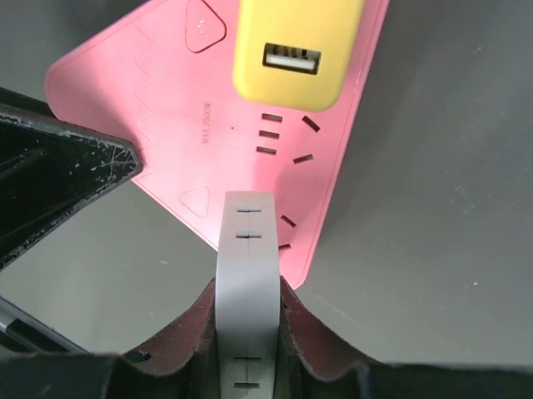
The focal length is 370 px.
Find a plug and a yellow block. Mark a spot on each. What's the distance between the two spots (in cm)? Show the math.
Plug: at (248, 249), depth ≈ 10.4 cm
Yellow block: at (293, 47), depth ≈ 8.3 cm
Gap across the image ≈ 4.7 cm
Depth gap = 10.4 - 8.3 = 2.1 cm
Distance = sqrt(gap across the image^2 + depth gap^2) = sqrt(4.7^2 + 2.1^2) = 5.1 cm
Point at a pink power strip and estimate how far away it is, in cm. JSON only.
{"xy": [183, 104], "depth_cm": 13.6}
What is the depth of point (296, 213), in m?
0.152
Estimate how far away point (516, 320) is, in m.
0.181
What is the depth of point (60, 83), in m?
0.138
